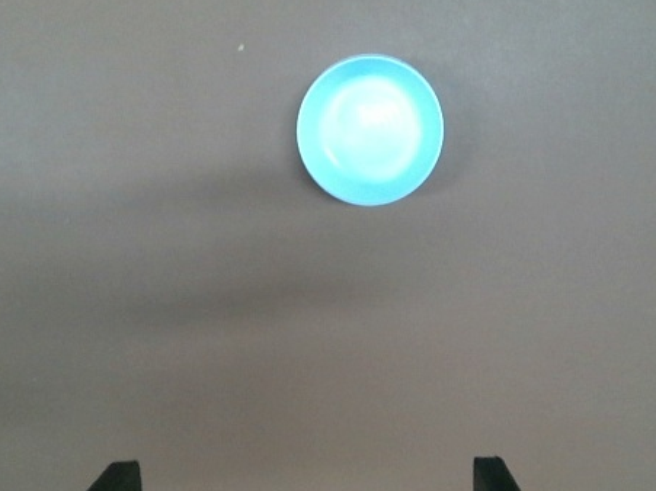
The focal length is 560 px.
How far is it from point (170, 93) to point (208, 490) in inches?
16.30

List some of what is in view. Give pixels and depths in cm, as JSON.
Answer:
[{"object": "blue bowl", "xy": [370, 130], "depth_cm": 49.9}]

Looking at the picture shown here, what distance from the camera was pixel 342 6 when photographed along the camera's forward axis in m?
0.484

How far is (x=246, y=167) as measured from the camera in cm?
52.3

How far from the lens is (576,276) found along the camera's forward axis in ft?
1.708

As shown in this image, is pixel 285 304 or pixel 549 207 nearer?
pixel 549 207

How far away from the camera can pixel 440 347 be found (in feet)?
1.798

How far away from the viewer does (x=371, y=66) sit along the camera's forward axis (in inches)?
18.87

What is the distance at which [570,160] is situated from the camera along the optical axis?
497mm

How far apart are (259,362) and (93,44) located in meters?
0.333

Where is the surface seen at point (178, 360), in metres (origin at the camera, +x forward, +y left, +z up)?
(0.574, 0.152, -0.118)

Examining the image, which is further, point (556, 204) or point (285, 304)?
point (285, 304)

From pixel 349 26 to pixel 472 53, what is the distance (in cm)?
10.7

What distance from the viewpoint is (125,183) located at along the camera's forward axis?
53.6 centimetres

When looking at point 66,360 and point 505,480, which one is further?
point 66,360

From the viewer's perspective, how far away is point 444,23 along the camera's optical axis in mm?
480

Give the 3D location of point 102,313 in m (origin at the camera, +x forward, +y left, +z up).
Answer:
(0.568, 0.226, -0.068)

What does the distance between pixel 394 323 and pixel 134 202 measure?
0.274m
